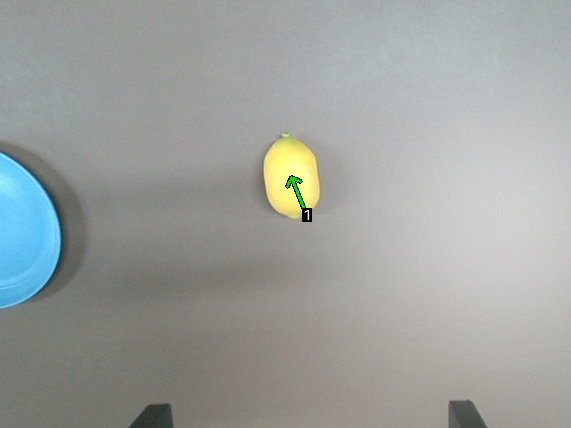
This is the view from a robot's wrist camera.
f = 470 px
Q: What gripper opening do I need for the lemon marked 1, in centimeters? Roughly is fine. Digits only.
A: 6
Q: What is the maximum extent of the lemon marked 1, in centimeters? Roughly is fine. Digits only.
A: 9
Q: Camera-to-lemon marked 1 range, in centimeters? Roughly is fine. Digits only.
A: 49
